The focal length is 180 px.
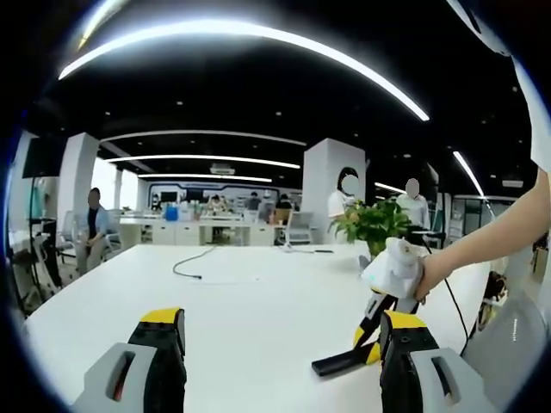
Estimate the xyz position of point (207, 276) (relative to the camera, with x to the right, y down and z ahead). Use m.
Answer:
(-0.277, 0.192, 0.594)

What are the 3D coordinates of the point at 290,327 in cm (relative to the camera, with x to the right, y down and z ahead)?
(1.2, 22.3, 34.5)

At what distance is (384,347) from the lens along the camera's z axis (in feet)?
0.239

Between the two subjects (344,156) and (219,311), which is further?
(344,156)

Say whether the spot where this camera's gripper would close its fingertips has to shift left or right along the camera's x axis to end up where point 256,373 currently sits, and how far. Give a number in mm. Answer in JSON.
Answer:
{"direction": "left", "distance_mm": 40}

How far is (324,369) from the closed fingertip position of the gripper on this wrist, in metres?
0.198

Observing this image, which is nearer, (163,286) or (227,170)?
(163,286)

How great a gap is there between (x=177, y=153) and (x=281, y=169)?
9.582ft

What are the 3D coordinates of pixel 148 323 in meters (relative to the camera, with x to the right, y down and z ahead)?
(-0.069, 0.050, 0.062)

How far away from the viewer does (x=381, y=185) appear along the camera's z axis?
13.134 ft

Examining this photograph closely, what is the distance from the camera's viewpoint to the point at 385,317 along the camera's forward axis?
90 mm

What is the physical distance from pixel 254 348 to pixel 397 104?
295.6 centimetres

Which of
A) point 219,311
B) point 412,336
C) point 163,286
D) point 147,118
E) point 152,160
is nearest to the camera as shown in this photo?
point 412,336

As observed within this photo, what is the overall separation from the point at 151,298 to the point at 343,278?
65.0cm

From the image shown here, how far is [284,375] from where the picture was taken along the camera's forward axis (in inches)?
8.07

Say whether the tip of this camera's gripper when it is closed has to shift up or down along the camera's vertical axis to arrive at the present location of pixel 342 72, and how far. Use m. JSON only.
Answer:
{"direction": "up", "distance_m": 1.807}

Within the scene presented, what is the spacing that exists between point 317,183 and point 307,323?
10.409ft

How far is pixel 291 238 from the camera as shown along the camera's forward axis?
289.9 cm

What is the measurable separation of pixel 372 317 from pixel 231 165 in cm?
512.2

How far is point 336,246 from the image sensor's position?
1.341 meters

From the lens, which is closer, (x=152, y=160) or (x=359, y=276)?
(x=359, y=276)

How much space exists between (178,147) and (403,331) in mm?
4872

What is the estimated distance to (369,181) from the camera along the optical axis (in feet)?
12.069

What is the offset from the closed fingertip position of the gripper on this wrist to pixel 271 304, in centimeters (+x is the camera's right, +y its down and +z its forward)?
(-3.3, 16.2, 32.1)

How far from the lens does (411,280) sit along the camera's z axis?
7.44 inches

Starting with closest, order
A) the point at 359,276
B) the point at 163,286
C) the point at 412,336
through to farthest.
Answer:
the point at 412,336 < the point at 163,286 < the point at 359,276

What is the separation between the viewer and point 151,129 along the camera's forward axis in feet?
8.163
